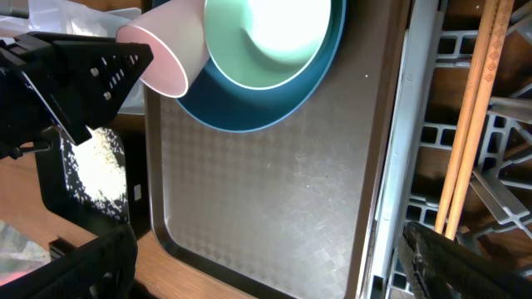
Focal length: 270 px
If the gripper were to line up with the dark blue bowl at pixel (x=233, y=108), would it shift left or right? left
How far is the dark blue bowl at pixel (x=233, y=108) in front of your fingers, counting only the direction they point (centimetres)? 20.9 cm
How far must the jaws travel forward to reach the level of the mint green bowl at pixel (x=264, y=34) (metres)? 0.221 m
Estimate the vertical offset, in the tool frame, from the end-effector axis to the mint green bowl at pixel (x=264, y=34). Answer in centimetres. up: 6.3 cm
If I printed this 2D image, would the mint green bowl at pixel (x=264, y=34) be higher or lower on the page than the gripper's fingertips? higher
